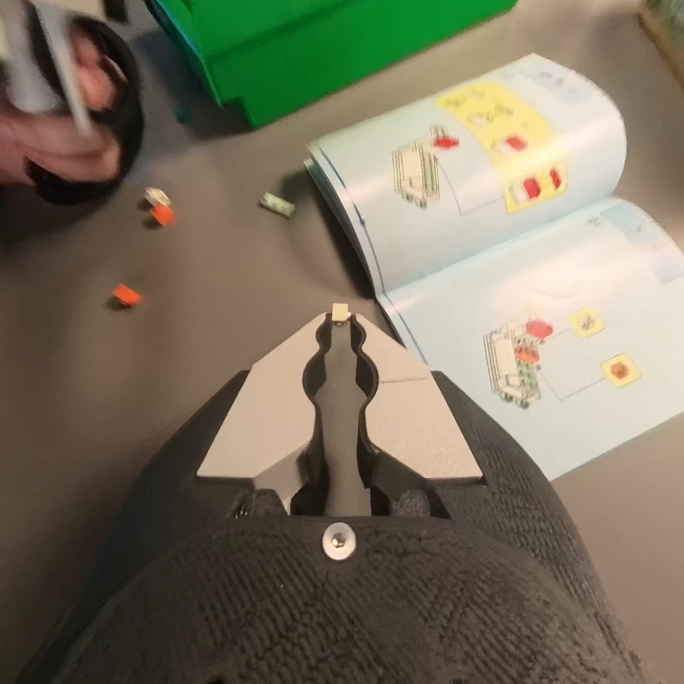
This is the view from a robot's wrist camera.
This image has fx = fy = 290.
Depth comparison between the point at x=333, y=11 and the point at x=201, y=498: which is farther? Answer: The point at x=333, y=11 is farther.
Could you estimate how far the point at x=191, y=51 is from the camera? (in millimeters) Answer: Roughly 186mm from the viewpoint.
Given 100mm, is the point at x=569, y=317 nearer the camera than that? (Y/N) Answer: N
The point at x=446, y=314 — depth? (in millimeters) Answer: It's 168mm away.
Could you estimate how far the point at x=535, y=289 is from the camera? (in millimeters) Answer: It's roughly 169mm from the lens.
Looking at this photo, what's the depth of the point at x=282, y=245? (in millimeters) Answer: Estimated at 191mm.
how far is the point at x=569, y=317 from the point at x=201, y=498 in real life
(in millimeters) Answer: The distance is about 196mm.
